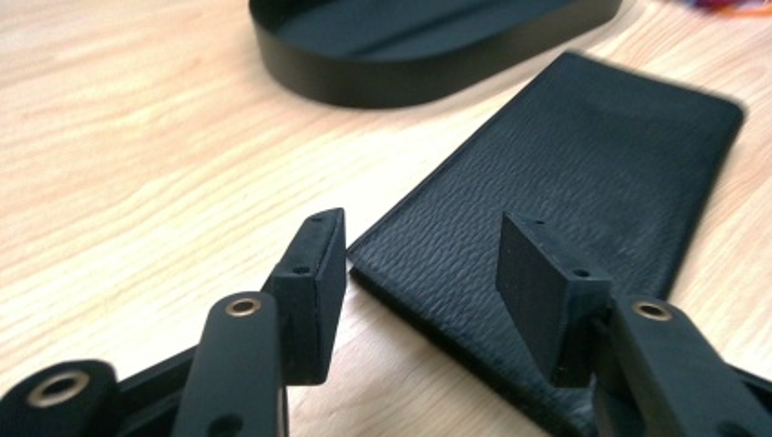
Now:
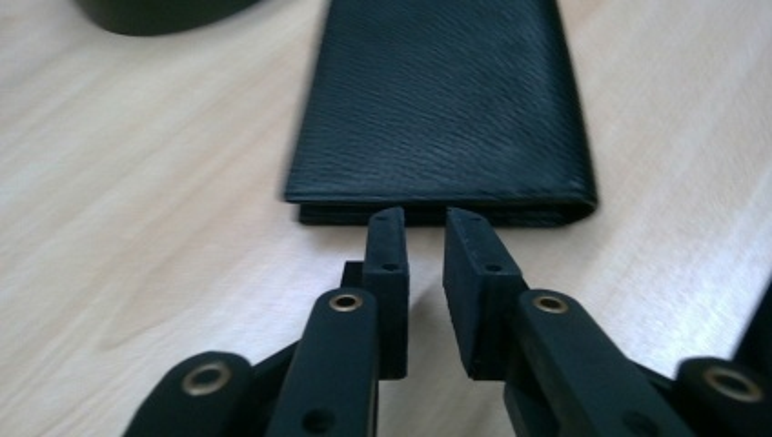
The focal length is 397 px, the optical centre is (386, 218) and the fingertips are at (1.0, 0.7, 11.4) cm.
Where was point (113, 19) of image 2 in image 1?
[299, 83]
